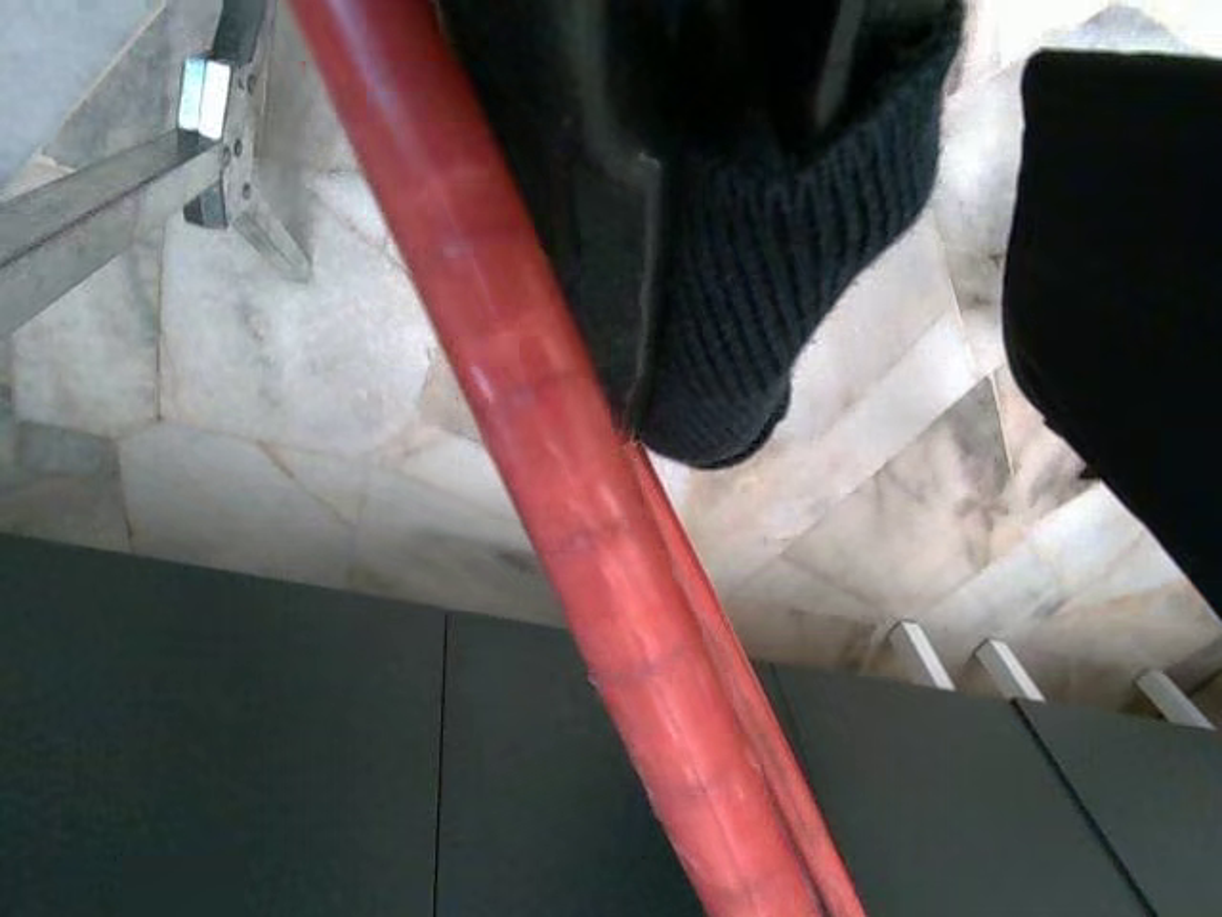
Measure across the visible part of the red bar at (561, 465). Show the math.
Actual size ~ 1.0 cm
Edge pixels: (508, 491), (624, 436)
Size in the image = sqrt((624 - 508)**2 + (491 - 436)**2) = 128 px
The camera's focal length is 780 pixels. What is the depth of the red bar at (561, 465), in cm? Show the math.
Distance from the camera = focal length * actual size / size in the image = 780 * 1.0 / 128 = 6.1 cm
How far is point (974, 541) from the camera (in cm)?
96.5
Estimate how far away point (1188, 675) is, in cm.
110.1
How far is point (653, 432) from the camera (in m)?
0.078
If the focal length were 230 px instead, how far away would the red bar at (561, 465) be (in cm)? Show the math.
Distance from the camera = focal length * actual size / size in the image = 230 * 1.0 / 128 = 1.8 cm
